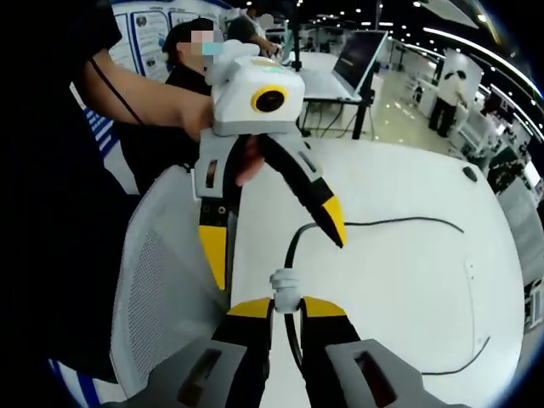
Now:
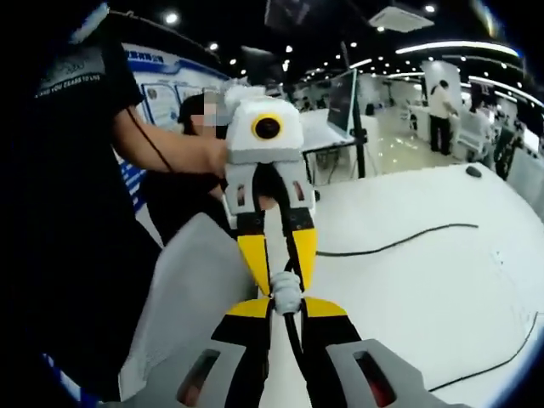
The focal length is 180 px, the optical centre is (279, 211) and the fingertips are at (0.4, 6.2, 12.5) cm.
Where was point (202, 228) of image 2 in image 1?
[177, 184]
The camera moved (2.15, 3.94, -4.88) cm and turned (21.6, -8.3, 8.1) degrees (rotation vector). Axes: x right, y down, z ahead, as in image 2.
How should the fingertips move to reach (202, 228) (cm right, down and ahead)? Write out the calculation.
Same point in image 1: (177, 184)
Lens distortion: too large to triangulate
Depth by eye: about 32.7 cm
Right of the camera: about -15.0 cm
Down from the camera: about 3.3 cm
From the fingertips = (right, down, depth) - fingertips = (-15.0, 3.3, 32.7) - (0.4, 6.2, 12.5) = (-15.4, -2.9, 20.2) cm
Between the fingers? no
